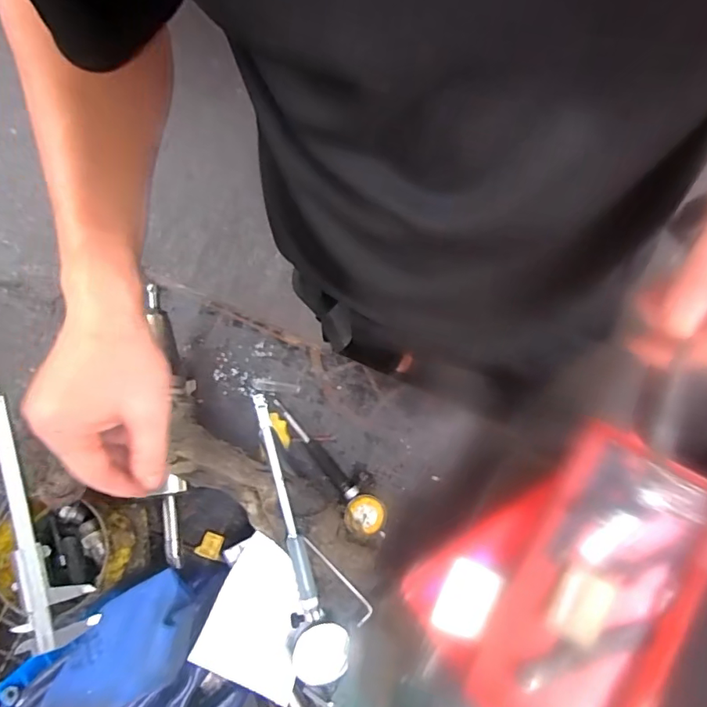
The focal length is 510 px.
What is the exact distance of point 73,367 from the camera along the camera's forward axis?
0.337 m

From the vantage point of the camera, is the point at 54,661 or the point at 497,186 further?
the point at 54,661

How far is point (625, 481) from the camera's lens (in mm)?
399

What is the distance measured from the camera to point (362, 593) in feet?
1.510

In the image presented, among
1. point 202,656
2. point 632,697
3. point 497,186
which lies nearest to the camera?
point 497,186

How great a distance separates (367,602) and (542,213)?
1.210 feet

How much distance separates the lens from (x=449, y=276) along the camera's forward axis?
326 millimetres

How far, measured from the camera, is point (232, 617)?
1.463 ft

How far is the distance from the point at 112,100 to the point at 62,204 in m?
0.072

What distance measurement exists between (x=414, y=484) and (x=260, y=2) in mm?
404

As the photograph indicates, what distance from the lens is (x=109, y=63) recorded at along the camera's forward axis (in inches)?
12.63

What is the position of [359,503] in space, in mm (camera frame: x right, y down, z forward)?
(8, 148, 486)

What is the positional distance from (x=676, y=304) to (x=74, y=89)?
1.197ft

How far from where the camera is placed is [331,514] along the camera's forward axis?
471 mm

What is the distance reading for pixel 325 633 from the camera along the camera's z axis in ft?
1.478

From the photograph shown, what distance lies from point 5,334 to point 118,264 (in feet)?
4.213

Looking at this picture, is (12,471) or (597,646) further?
(12,471)

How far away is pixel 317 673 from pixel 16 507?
303mm

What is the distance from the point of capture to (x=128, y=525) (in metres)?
0.485

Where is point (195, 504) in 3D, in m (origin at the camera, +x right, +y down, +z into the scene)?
(-0.153, 0.151, 0.510)

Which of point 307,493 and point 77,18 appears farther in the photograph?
point 307,493

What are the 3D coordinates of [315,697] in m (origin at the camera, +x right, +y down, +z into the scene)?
(-0.033, 0.313, 0.439)

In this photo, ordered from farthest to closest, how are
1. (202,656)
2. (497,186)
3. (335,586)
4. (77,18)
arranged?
(335,586) > (202,656) > (77,18) > (497,186)
